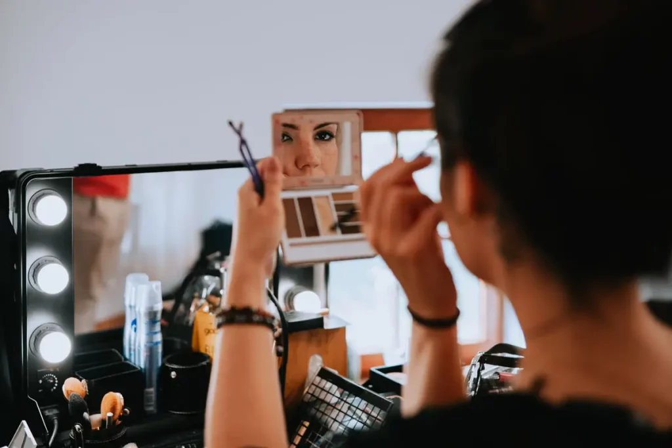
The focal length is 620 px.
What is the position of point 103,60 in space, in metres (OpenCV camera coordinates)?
(-0.49, -0.35, 1.30)

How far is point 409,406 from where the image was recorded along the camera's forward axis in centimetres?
59

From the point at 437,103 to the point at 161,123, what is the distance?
101cm

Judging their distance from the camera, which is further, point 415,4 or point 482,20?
point 415,4

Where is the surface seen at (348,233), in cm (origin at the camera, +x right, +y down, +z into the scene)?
(1, 1, 67)

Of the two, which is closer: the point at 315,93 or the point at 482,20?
the point at 482,20

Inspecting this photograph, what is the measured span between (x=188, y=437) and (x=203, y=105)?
72cm

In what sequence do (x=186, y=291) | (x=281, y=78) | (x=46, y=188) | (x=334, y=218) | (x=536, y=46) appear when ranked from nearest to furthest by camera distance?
(x=536, y=46)
(x=334, y=218)
(x=46, y=188)
(x=186, y=291)
(x=281, y=78)

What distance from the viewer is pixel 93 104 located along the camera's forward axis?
1299 mm

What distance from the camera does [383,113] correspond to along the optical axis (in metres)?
1.59

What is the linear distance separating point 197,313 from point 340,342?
0.89 feet

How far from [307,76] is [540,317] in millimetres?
1115

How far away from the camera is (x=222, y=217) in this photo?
1.26 meters

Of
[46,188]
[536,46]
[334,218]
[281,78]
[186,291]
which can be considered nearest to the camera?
[536,46]

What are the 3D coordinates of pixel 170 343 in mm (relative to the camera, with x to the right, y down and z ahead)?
(-312, 226, 1167)

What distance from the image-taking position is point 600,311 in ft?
1.40

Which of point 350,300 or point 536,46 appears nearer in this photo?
point 536,46

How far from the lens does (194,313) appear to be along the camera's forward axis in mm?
1177

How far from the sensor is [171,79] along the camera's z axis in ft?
4.44

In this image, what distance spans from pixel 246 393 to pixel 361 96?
1091mm

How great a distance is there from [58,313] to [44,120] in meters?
0.45

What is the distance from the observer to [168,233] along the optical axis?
123 cm

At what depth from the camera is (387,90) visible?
154cm
